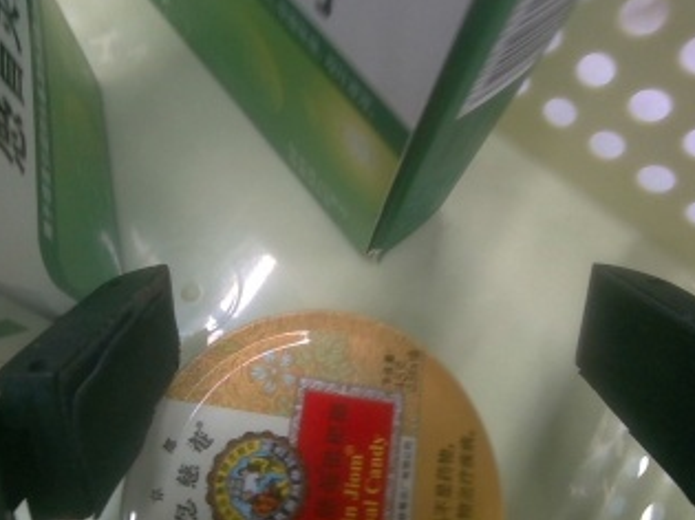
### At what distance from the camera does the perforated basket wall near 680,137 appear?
Approximately 11.3 cm

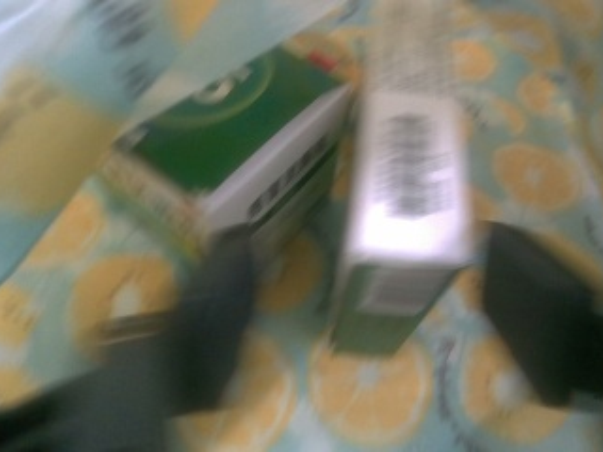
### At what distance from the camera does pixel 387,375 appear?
Approximately 16.9 cm

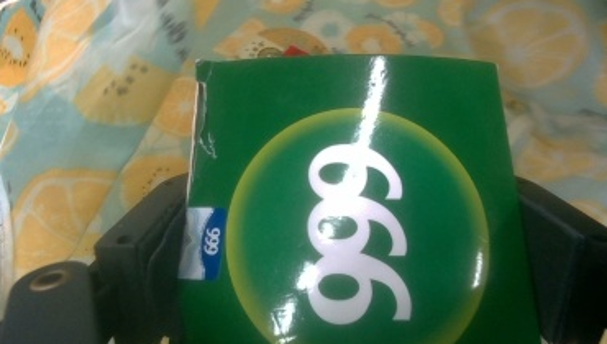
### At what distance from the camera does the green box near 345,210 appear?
Approximately 6.9 cm

